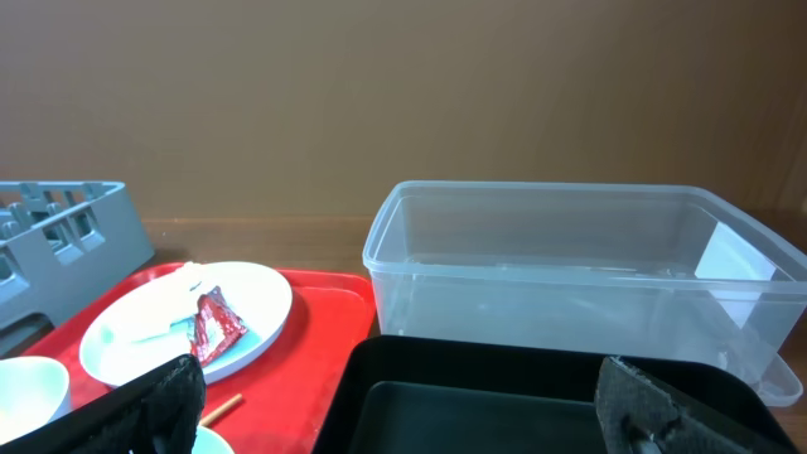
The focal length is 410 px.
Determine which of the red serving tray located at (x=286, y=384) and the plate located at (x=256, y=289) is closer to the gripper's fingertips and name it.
the red serving tray
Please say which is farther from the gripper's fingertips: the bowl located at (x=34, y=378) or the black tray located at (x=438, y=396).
the bowl
